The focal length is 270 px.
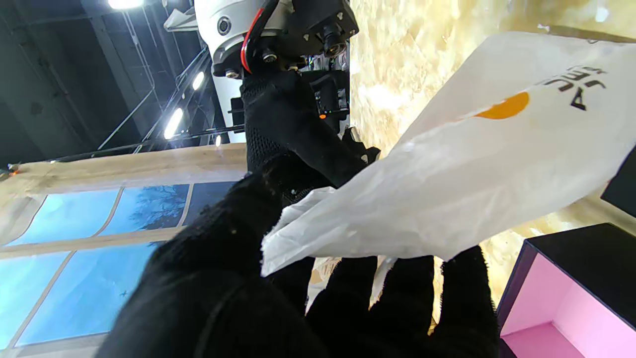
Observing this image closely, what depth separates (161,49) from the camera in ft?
13.688

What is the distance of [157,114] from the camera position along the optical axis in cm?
446.7

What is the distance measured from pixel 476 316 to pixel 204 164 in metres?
1.058

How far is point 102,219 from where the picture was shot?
0.766 metres

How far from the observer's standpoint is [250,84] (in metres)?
0.206

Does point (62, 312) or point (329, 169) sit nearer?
point (329, 169)

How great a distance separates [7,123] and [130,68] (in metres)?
1.823

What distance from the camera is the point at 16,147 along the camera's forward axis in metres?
2.568

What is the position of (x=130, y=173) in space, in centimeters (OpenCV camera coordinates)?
(-65.6, -3.6, 95.9)

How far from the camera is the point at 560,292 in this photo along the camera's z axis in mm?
240

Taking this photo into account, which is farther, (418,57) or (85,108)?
(85,108)

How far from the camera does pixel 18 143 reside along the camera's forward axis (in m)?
2.594

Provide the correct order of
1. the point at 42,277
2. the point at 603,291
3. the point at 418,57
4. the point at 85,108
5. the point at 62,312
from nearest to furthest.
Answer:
the point at 603,291 → the point at 418,57 → the point at 62,312 → the point at 42,277 → the point at 85,108

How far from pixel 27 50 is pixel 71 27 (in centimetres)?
70.2

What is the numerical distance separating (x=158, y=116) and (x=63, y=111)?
55.58 inches

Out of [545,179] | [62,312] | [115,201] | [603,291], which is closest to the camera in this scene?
[545,179]

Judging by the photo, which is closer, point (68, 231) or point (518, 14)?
point (518, 14)

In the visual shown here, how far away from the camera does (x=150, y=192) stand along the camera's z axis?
883 millimetres

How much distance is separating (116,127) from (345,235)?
490.4 centimetres

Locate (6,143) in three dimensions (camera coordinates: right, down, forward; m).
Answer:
(-2.888, -0.368, 2.475)

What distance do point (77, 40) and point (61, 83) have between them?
62.4 cm

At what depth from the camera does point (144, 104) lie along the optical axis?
427.5 centimetres

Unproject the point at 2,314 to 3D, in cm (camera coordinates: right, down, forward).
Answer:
(-59.5, 25.0, 50.1)
